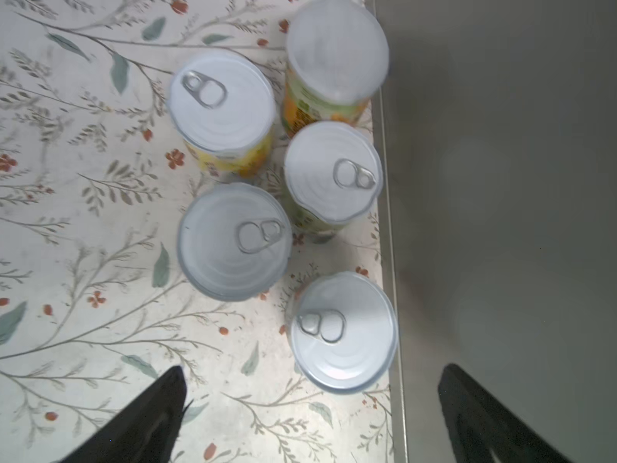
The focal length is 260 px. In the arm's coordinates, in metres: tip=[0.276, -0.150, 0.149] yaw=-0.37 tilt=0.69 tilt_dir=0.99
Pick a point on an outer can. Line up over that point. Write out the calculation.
Outer can: at (339, 317)
Going straight down, the gripper lands at: (289, 341)
Offset right in the picture ≈ 0.034 m
Offset up in the picture ≈ 0.013 m
Picture right, in the arm's axes = (cos(yaw), sin(yaw)) = (cos(-0.37), sin(-0.37)) = (0.932, -0.362)
Picture up, in the arm's axes = (-sin(yaw), cos(yaw)) = (0.362, 0.932)
Move = offset right · picture right + offset up · picture up = 0.034 · (0.932, -0.362) + 0.013 · (0.362, 0.932) = (0.036, 0.000) m
Goal = tip + move = (0.276, -0.150) + (0.036, 0.000) = (0.312, -0.150) m
Distance to move = √(0.036² + 0.000²) = 0.036 m
Lined up before the move (within 0.02 m)? 0.036 ≥ 0.02, so no
